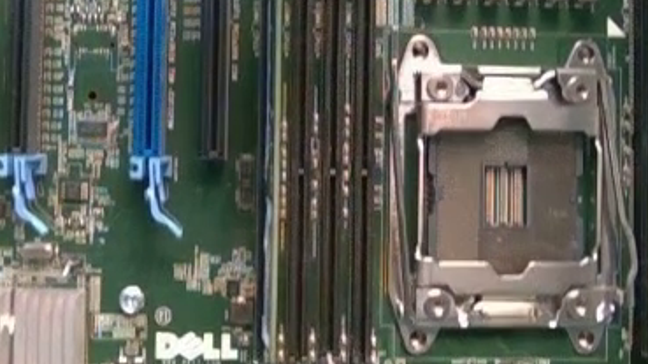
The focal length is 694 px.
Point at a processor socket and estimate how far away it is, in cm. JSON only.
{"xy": [504, 201], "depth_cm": 22.9}
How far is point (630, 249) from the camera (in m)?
0.225
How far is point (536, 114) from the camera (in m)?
0.224
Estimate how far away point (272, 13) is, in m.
0.202
